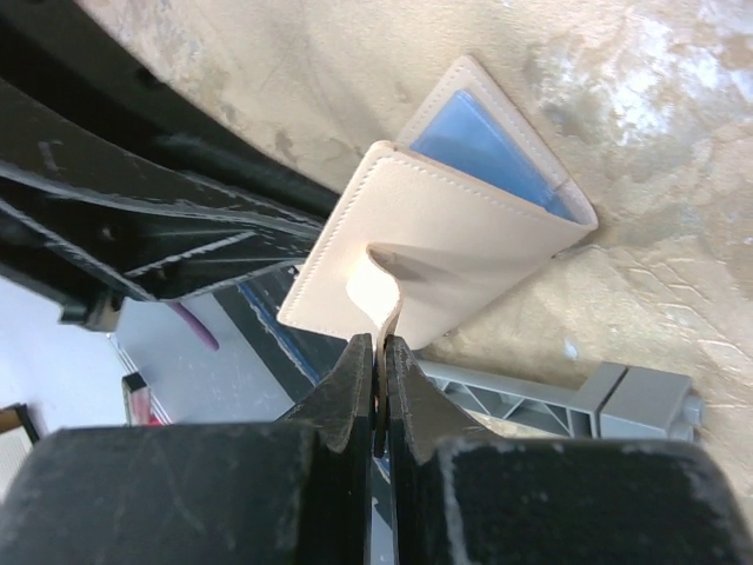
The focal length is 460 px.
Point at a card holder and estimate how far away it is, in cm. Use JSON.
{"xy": [461, 206], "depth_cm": 14.0}
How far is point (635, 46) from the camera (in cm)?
13.0
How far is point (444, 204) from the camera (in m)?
0.14
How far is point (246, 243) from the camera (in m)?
0.17
